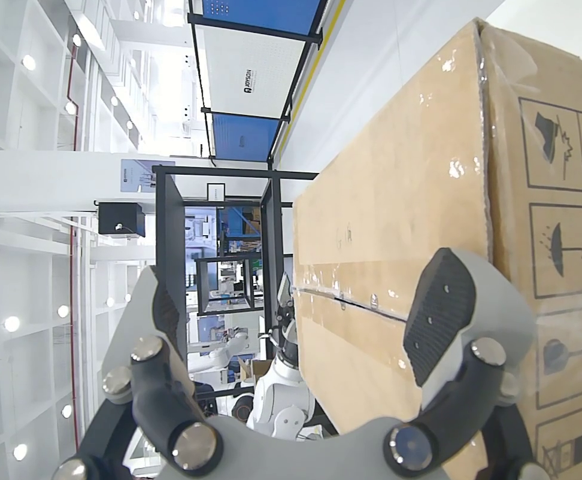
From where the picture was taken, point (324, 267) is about 25.6cm away.
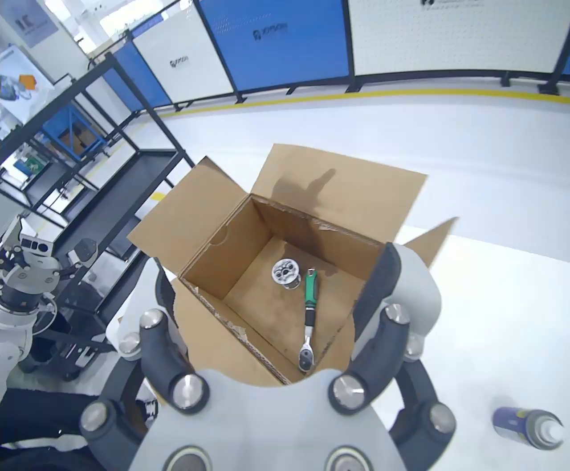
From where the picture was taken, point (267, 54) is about 209.5cm away.
